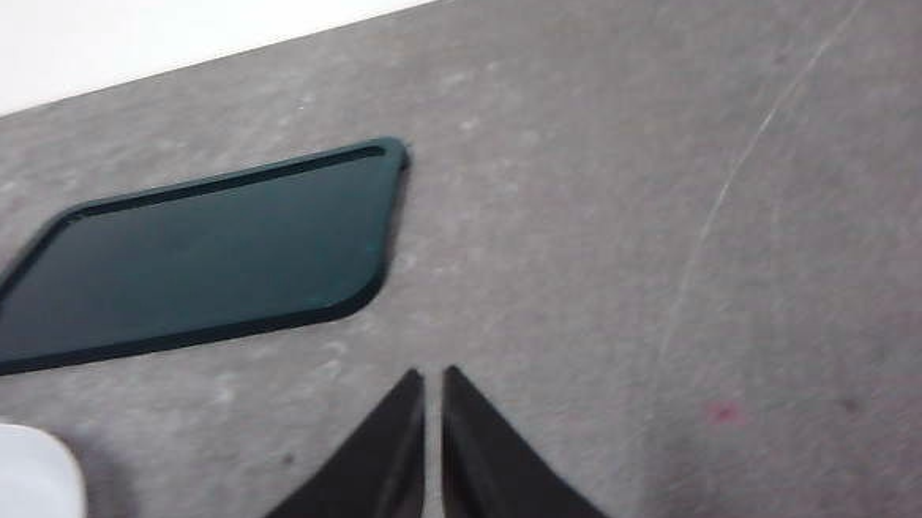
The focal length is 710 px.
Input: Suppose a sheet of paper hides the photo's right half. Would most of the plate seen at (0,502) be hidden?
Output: no
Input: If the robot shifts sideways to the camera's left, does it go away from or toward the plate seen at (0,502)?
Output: toward
